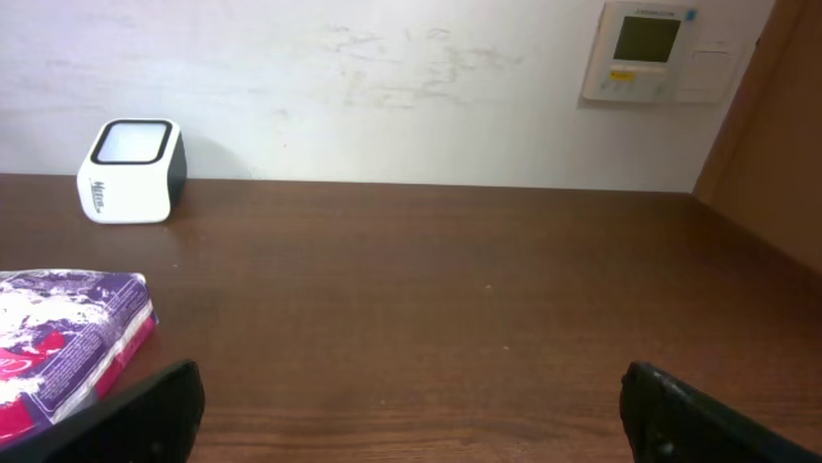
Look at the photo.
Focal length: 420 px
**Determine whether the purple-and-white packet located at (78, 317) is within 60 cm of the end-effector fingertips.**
yep

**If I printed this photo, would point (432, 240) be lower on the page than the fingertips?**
nope

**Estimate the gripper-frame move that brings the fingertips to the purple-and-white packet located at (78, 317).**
left: 20.3 cm, then down: 8.3 cm, then forward: 13.6 cm

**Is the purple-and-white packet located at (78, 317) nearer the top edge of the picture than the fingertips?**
yep

